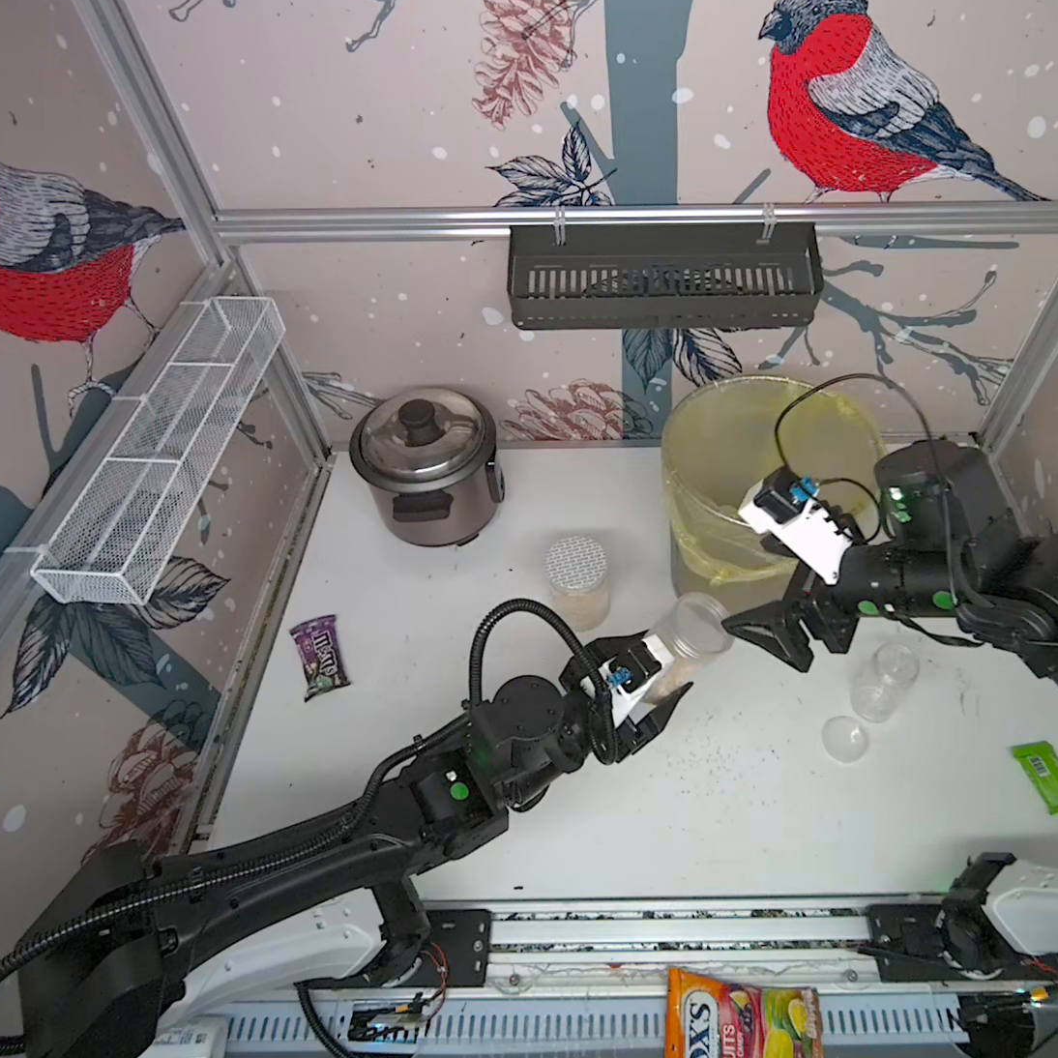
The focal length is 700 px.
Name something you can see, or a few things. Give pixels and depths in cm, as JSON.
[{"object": "clear plastic jar lid", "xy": [841, 738], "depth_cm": 90.3}, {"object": "silver rice cooker", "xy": [426, 455], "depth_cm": 98.7}, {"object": "black hanging wire basket", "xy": [620, 276], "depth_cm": 108.0}, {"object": "white wire mesh shelf", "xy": [232, 337], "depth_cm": 94.8}, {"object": "purple M&M's candy packet", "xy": [323, 670], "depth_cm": 94.7}]
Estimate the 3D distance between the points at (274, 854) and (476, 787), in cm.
16.4
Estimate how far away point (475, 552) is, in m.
1.100
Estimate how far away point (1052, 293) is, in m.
1.045
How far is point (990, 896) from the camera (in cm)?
63.5
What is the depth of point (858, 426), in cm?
87.4
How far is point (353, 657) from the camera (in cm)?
97.3
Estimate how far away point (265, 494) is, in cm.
120.2
